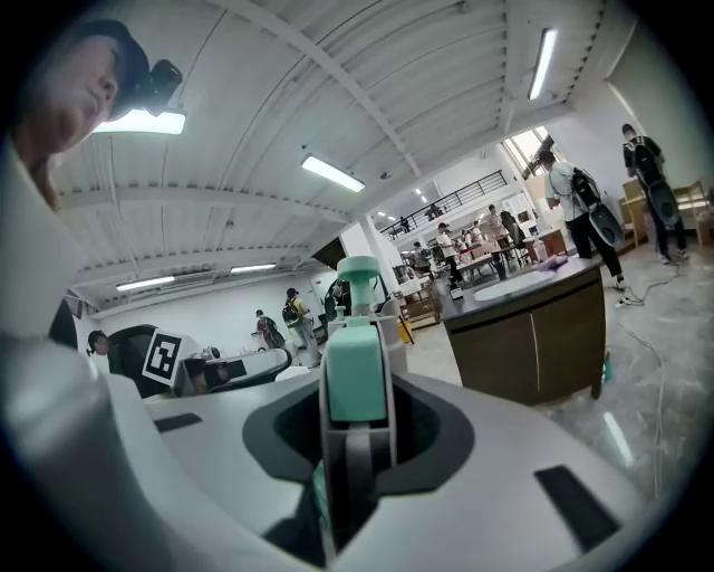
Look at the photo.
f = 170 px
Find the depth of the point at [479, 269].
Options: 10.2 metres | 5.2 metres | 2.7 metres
2.7 metres
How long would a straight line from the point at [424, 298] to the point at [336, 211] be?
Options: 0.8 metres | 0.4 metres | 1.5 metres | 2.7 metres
2.7 metres
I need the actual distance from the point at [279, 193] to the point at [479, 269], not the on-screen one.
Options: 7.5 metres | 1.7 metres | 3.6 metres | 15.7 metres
3.6 metres
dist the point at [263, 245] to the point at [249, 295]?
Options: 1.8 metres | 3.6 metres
1.8 metres
